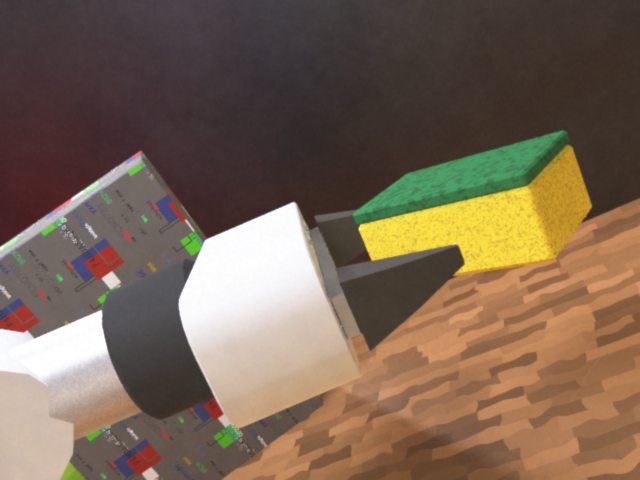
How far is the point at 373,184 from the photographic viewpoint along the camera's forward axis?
75.4 centimetres

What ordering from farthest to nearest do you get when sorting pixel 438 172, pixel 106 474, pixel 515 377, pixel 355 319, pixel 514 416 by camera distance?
pixel 106 474 → pixel 515 377 → pixel 514 416 → pixel 438 172 → pixel 355 319

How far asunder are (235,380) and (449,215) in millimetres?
112

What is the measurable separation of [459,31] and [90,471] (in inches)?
19.59

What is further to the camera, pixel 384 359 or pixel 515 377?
pixel 384 359

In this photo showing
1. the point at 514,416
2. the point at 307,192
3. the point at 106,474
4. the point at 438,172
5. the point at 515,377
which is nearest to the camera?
the point at 438,172

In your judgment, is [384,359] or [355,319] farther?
[384,359]

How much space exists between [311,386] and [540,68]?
0.517m

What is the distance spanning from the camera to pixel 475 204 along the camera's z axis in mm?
282

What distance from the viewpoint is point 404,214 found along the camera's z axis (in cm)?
30.5

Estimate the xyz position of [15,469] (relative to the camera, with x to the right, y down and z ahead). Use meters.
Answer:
(-0.128, 0.096, 0.292)

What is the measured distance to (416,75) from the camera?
2.267 feet

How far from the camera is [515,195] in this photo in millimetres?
270

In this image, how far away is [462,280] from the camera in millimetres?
527

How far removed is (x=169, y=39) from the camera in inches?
27.98

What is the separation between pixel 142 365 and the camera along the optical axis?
28.7cm

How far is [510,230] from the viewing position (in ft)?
0.911

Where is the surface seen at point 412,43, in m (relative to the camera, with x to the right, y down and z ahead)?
(0.090, -0.191, 0.677)

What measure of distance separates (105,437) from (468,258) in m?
0.287

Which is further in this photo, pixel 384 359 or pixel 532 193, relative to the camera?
pixel 384 359

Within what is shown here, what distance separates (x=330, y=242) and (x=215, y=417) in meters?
0.177

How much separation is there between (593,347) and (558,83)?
14.36 inches

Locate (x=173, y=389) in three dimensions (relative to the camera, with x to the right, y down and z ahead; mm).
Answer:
(-62, 63, 293)
